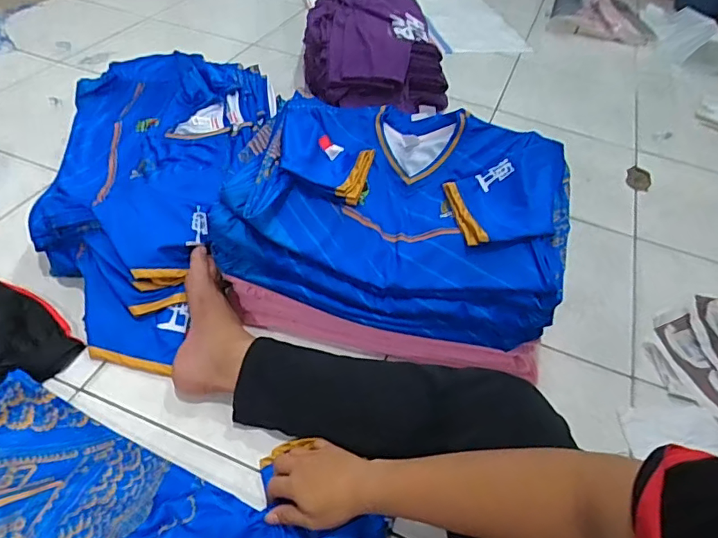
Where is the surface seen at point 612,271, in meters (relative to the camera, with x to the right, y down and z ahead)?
(0.528, 0.005, 1.066)

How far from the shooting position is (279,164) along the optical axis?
761 millimetres

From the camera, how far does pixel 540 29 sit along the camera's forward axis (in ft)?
6.86

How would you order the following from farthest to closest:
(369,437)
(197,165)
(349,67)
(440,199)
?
(349,67), (197,165), (440,199), (369,437)

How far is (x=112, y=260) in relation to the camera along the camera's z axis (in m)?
0.83

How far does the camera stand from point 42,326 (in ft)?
2.76

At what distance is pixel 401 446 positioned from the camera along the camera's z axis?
65.4cm

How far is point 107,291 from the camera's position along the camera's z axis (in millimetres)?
839

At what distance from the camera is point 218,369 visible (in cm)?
73.6

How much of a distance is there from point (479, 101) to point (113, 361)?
1.26 m

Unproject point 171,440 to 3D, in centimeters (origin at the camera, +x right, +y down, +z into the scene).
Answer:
(-26.7, 24.5, 72.8)

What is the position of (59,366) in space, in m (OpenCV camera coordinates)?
(-0.468, 0.153, 0.798)

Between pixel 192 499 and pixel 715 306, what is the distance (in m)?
1.05

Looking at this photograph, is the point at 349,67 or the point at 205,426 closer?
the point at 205,426

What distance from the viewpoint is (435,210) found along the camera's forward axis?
817 mm

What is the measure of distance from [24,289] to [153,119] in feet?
1.55

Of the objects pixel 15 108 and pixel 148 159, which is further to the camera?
pixel 15 108

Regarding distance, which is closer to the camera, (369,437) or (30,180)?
(369,437)

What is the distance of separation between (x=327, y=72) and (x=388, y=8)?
56.6 cm

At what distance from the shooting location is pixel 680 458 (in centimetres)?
40.4

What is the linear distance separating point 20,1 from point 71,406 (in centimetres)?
186.6

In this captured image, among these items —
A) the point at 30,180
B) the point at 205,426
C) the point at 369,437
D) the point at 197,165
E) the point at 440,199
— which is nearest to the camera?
the point at 369,437

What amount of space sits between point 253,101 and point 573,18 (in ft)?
4.85
